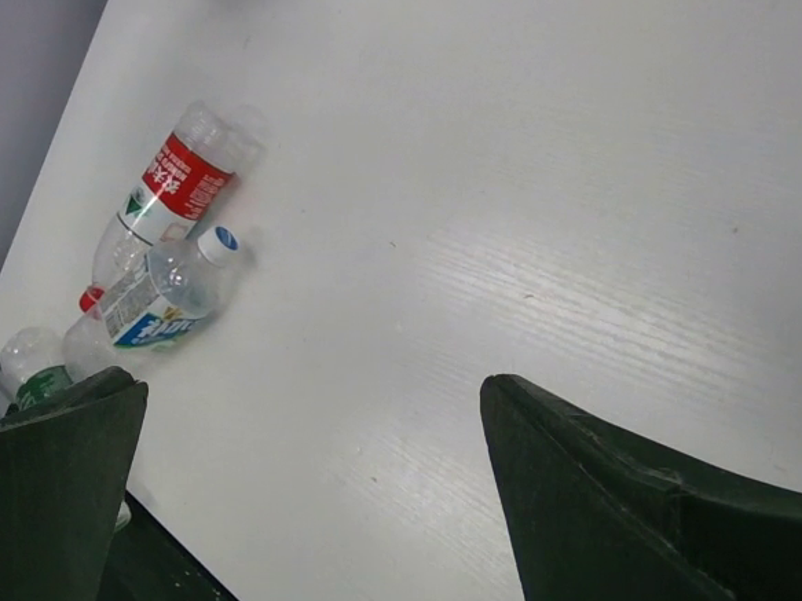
Prompt: Pulling a blind down over this picture from the top, which disappears first: the white cap at (216, 242) or the bottle at (209, 146)?
Response: The bottle

Prompt: Compared with the spot now at the image centre, does the bottle at (209, 146) slip out of the picture later or earlier when the camera turns right?
Response: Earlier

Prompt: In standard image coordinates, is the x value of the white cap at (216, 242) greater than half the image width?
Response: No

